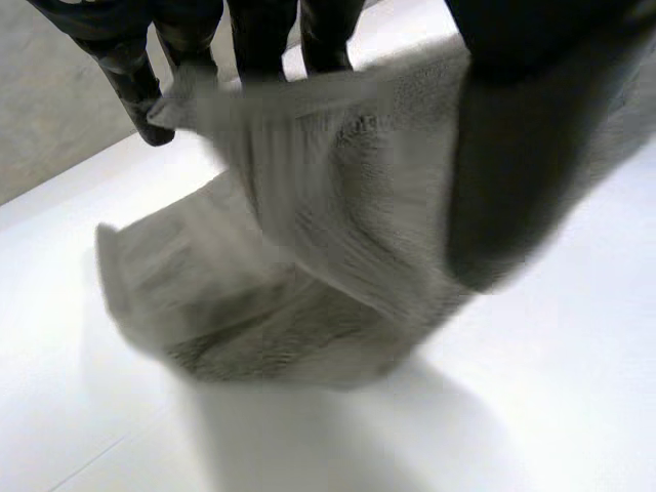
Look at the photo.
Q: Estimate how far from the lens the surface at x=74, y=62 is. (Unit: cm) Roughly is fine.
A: 55
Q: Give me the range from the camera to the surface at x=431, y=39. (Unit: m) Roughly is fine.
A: 0.57
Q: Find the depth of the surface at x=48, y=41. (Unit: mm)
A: 531
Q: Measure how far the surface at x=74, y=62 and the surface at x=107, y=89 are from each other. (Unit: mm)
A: 50
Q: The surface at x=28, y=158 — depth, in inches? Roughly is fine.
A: 22
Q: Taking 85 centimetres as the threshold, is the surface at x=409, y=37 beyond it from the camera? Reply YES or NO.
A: NO.
